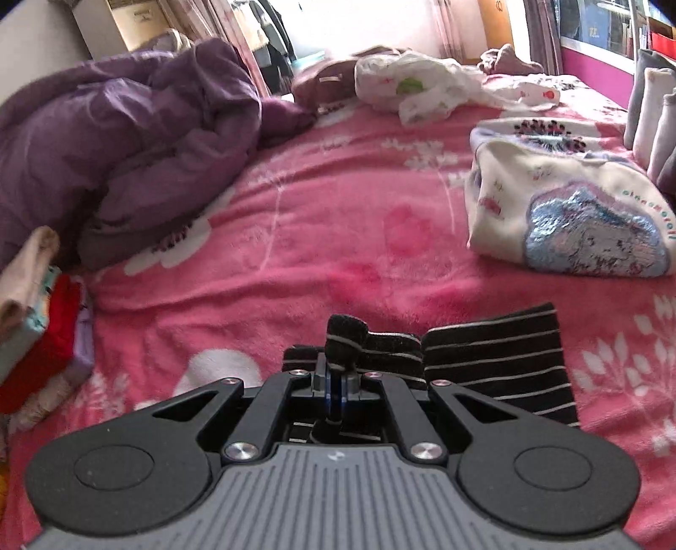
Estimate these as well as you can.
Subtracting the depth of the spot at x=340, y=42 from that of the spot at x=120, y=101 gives -76.8 inches.
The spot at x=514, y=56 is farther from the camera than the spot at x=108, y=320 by 10.2 inches.
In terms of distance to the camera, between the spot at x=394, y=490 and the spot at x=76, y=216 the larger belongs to the spot at x=76, y=216.
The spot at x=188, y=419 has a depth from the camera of 2.7 inches.
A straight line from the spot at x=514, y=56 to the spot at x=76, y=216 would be 45.0 inches long.
